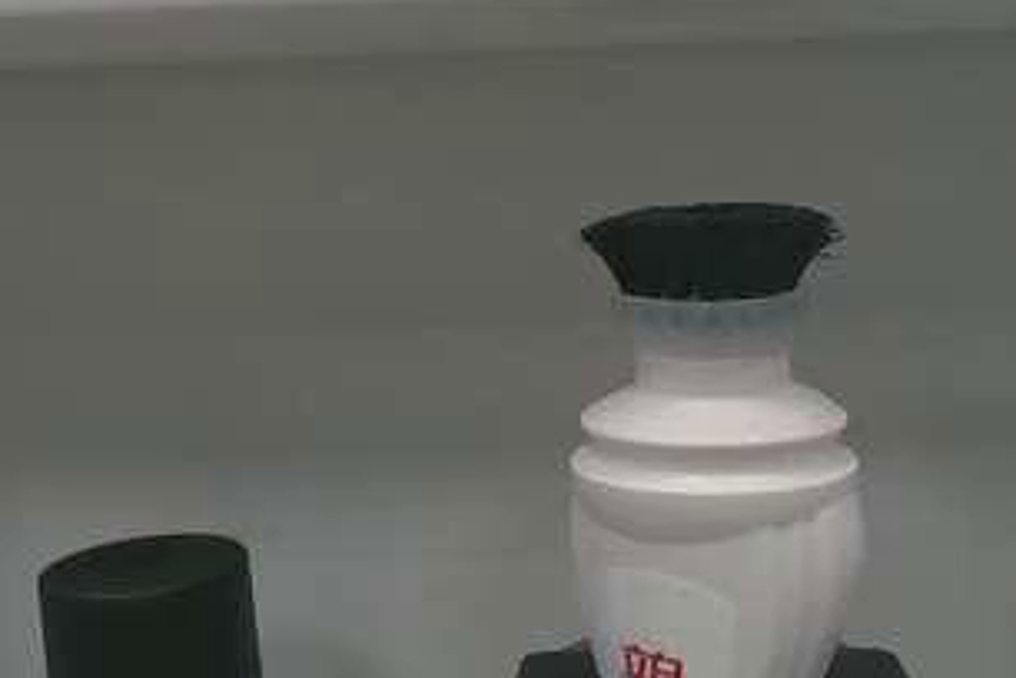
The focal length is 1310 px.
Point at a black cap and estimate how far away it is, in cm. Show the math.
Pixel: (151, 626)
Edges: (47, 655), (255, 632)
Size in the image = √((255 - 47)² + (655 - 632)²) = 209 px
Physical size ≈ 3.3 cm
Distance = focal length · physical size / size in the image = 1310 · 3.3 / 209 = 20.7 cm
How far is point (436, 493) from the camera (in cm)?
27.8
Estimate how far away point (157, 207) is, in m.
0.269
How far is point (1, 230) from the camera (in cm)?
26.9
